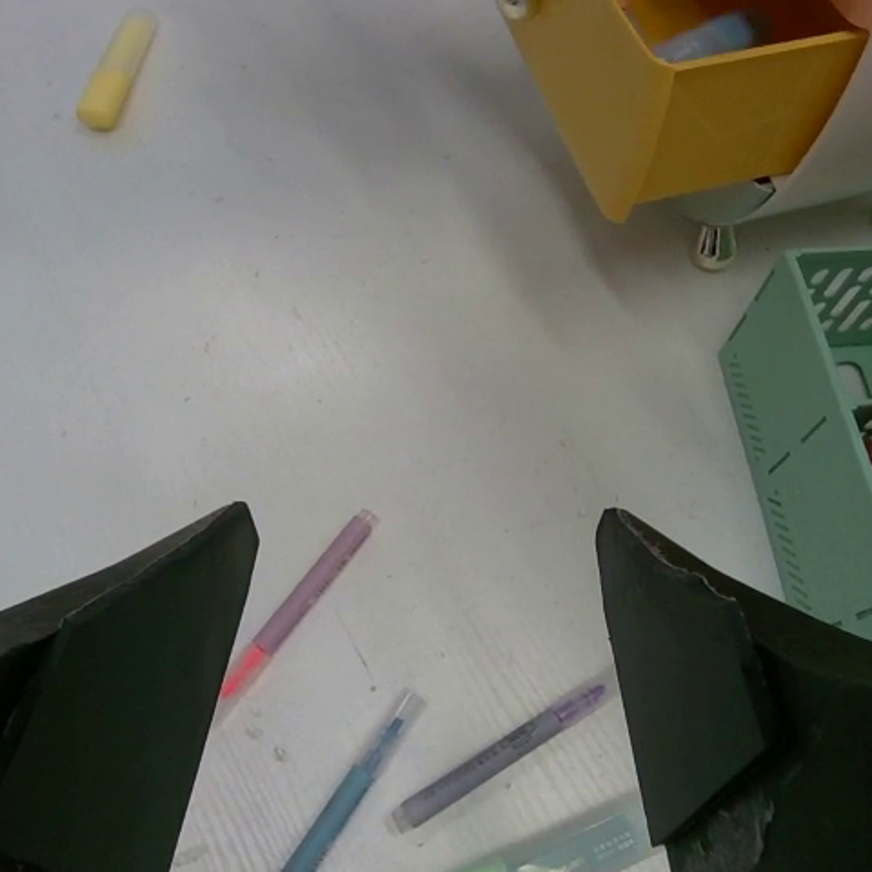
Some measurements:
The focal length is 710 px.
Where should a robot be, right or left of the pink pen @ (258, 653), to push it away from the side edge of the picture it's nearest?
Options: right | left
left
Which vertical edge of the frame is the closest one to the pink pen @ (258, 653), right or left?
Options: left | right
left
